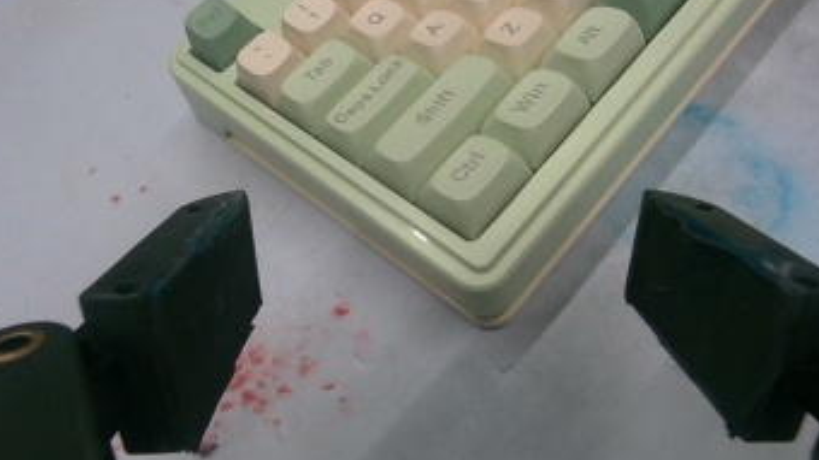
Is the Ctrl key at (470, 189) too wide to fit between gripper fingers that open to 5 centimetres? Answer: No.
Toward the keyboard at (454, 97), how far does the Ctrl key at (470, 189) need to go in each camera direction: left/right, up/down, forward/back? Report lengths in cm. Positive means left and down and forward. Answer: (+0.3, -2.4, +1.3)
